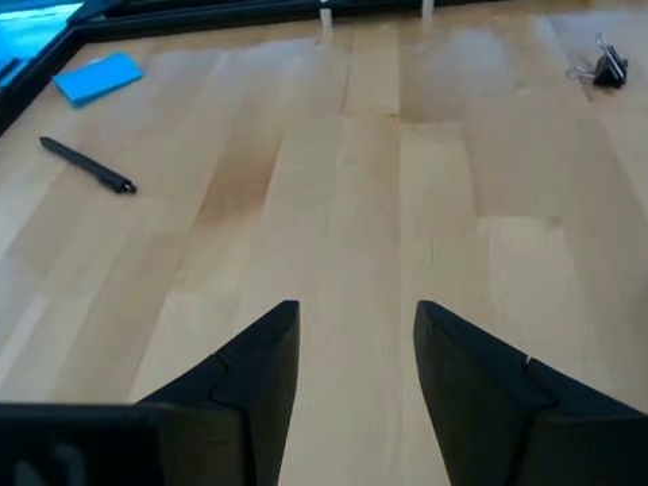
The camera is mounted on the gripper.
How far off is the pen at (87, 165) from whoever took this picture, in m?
Around 0.354 m.

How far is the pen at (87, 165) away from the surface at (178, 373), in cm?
Around 21.6 cm.

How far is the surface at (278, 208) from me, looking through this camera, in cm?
Around 30.1 cm.

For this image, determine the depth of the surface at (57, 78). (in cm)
Around 45.5 cm.

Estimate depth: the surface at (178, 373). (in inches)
Around 9.0 in.

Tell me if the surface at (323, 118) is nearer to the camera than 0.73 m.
Yes.

